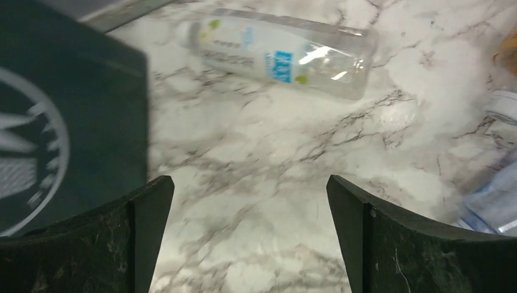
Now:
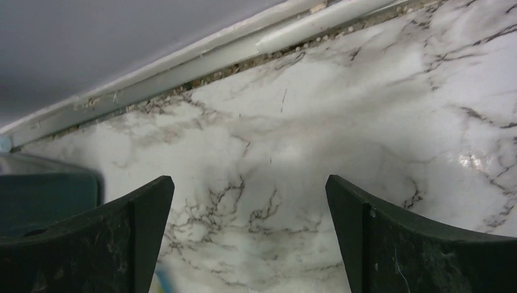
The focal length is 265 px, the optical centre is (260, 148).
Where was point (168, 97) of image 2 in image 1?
out of view
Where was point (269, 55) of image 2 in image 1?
out of view
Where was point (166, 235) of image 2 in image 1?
[201, 78]
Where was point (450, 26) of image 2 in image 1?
out of view
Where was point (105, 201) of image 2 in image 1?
[150, 69]
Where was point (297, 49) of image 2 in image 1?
out of view
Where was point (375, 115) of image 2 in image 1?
out of view
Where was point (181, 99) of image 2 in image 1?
out of view
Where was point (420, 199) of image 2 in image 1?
[343, 19]
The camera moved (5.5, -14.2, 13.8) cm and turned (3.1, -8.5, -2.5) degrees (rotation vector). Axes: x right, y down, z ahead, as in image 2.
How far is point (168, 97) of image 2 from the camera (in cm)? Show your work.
In image 1: out of view, so can't triangulate
Estimated depth ≈ 20.9 cm
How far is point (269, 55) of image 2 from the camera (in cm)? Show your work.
In image 1: out of view, so can't triangulate
Estimated depth ≈ 17.0 cm
